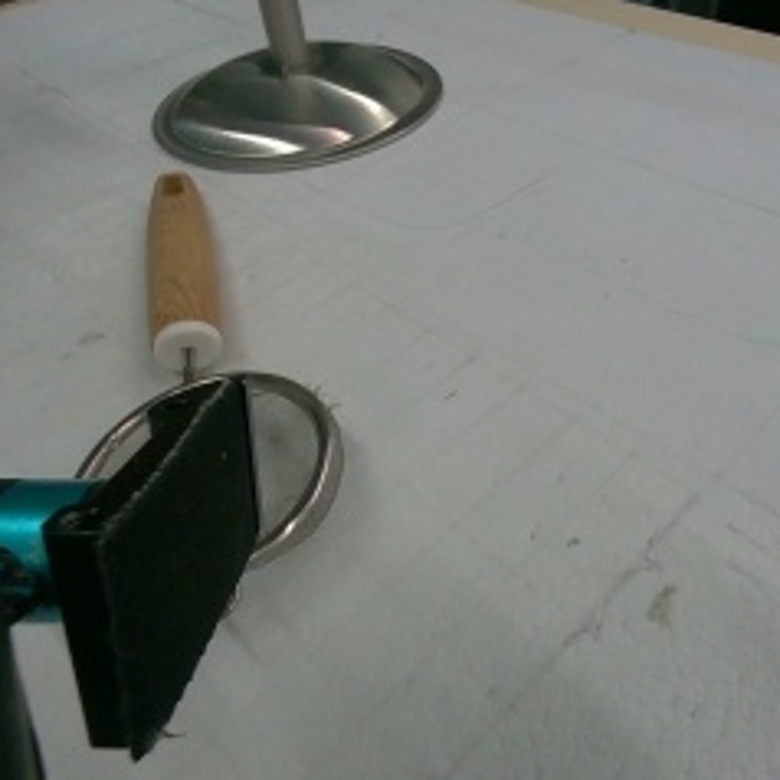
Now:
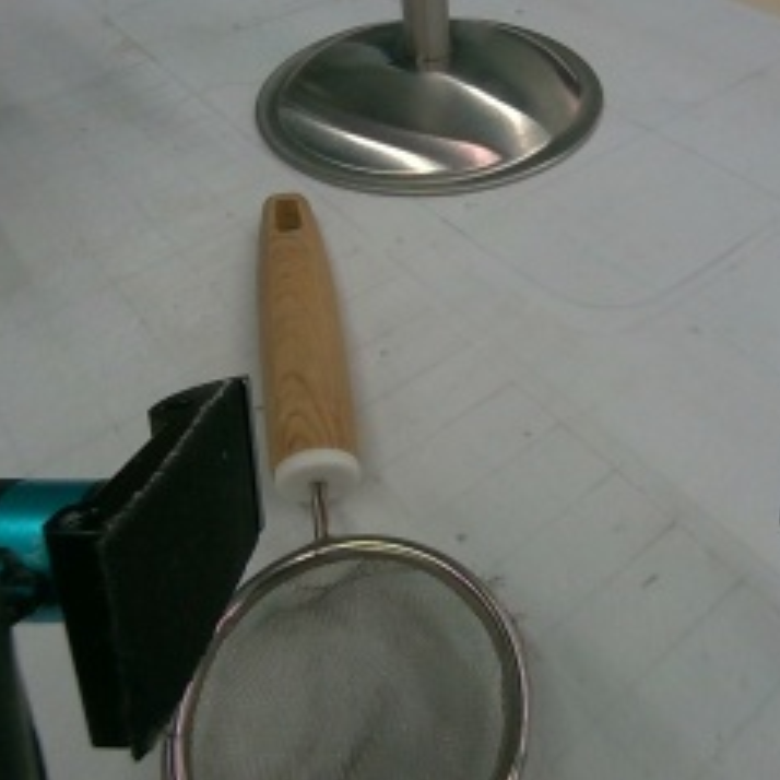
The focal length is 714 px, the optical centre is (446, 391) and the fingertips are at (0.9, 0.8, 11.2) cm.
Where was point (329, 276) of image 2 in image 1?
[208, 229]
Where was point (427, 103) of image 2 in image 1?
[293, 100]
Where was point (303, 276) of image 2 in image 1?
[181, 222]
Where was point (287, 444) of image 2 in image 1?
[160, 322]
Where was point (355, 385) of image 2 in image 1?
[226, 299]
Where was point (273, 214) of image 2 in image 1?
[160, 186]
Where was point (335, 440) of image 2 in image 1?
[200, 317]
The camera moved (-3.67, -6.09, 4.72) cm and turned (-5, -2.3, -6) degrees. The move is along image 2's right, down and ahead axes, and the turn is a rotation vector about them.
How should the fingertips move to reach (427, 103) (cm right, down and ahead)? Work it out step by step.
Same point in image 1: (293, 100)
Lens distortion: small
With the camera's turn undone = (293, 100) rotated by (5, 2.3, 6) degrees = (353, 13)
Disparity in y = 13 - 103 = -90 px
Pixels from centre = 13 - 391 = -378 px
Depth = (focal length * move down - pixels from centre * move ahead) / disparity = (714 * (-6.09) - (-378) * 4.72) / (-90) = (-4348.26 - (-1784.16)) / (-90) = -2564.1 / (-90) = 28.5 cm
Right of the camera = (x - centre x) * depth / focal length = (427 - 446) * 28.5 / 714 = -0.8 cm
Down from the camera = (y - centre y) * depth / focal length = (103 - 391) * 28.5 / 714 = -11.5 cm
Offset = (right, down, depth) - fingertips = (-0.8, -11.5, 28.5) - (0.9, 0.8, 11.2) = (-1.7, -12.3, 17.3) cm
Between the fingers? no
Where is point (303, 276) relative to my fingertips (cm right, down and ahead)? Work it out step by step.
Same point in image 1: (181, 222)
Lens distortion: small
With the camera's turn undone = (181, 222) rotated by (5, 2.3, 6) degrees = (229, 132)
Disparity in y = 132 - 276 = -144 px
Pixels from centre = 132 - 391 = -259 px
Depth = (focal length * move down - pixels from centre * move ahead) / disparity = (714 * (-6.09) - (-259) * 4.72) / (-144) = (-4348.26 - (-1222.48)) / (-144) = -3125.78 / (-144) = 21.7 cm
Right of the camera = (x - centre x) * depth / focal length = (303 - 446) * 21.7 / 714 = -4.3 cm
Down from the camera = (y - centre y) * depth / focal length = (276 - 391) * 21.7 / 714 = -3.5 cm
Offset = (right, down, depth) - fingertips = (-4.3, -3.5, 21.7) - (0.9, 0.8, 11.2) = (-5.2, -4.3, 10.5) cm
Between the fingers? no
